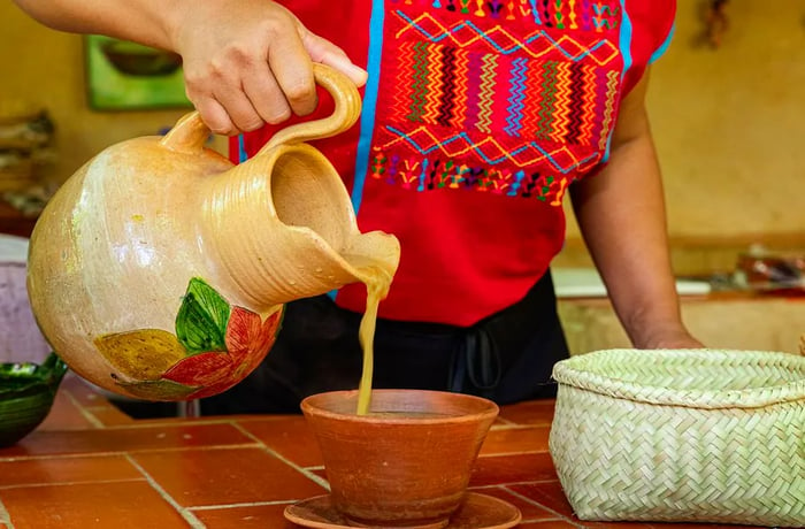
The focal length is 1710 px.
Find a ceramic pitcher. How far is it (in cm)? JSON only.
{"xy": [193, 252], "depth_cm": 147.0}
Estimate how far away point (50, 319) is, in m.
1.522
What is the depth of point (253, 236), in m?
1.439
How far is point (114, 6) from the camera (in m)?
1.600
